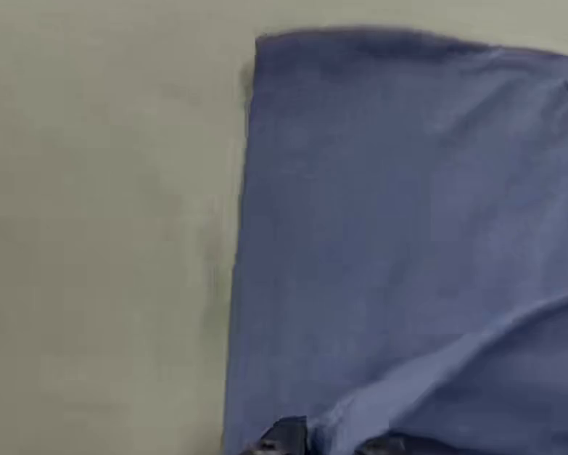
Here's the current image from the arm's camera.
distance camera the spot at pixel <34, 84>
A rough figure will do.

The camera is 11 inches from the spot at pixel <34, 84>.

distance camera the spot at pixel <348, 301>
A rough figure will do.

The camera is 7 inches from the spot at pixel <348, 301>.

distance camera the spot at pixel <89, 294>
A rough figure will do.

The camera is 7 inches from the spot at pixel <89, 294>.

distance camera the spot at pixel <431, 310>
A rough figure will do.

The camera is 7 inches from the spot at pixel <431, 310>.

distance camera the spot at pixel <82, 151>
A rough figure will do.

The camera is 9 inches from the spot at pixel <82, 151>.

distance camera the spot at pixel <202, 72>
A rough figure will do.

The camera is 11 inches from the spot at pixel <202, 72>.

